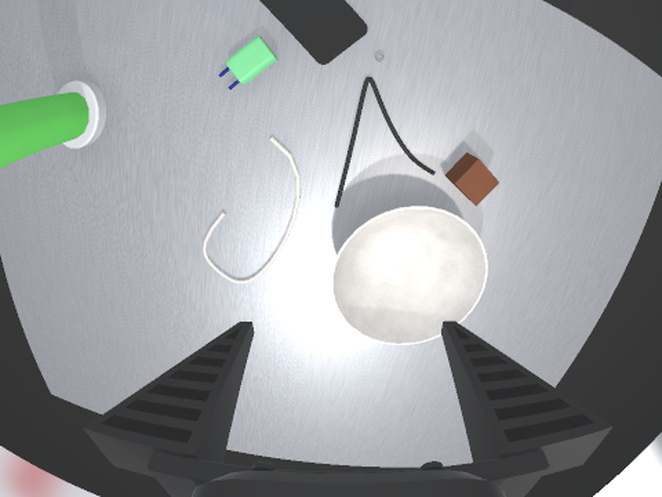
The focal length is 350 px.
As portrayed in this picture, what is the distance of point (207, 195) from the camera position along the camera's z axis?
41.4 centimetres

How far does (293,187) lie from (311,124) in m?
0.077

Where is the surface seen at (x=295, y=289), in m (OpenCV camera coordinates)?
(-0.048, 0.055, 0.471)

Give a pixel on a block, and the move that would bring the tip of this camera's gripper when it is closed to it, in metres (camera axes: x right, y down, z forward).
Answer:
(472,178), offset (0.150, -0.108, 0.231)

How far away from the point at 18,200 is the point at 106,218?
0.202 m

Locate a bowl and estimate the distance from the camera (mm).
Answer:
(408,275), 455 mm

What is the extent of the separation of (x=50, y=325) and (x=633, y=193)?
106.0 cm

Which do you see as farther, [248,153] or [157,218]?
[157,218]

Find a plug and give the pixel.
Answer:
(250, 61)

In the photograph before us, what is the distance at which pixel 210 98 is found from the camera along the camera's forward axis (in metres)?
0.363

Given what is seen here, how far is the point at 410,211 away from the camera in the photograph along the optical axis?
1.277 feet

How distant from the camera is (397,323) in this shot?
1.483 ft

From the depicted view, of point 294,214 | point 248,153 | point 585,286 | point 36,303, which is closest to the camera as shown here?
point 248,153

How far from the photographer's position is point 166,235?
0.438 meters

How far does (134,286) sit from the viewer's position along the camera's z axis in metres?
0.475

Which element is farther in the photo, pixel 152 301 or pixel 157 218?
pixel 152 301

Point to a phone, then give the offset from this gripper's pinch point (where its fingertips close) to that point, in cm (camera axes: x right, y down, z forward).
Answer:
[320, 25], offset (-2.0, -26.8, 19.1)

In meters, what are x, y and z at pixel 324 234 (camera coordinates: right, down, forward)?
(-0.008, -0.018, 0.435)

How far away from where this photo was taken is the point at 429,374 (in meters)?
0.544

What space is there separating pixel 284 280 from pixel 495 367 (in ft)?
1.263

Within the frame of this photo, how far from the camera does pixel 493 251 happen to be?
44.3cm
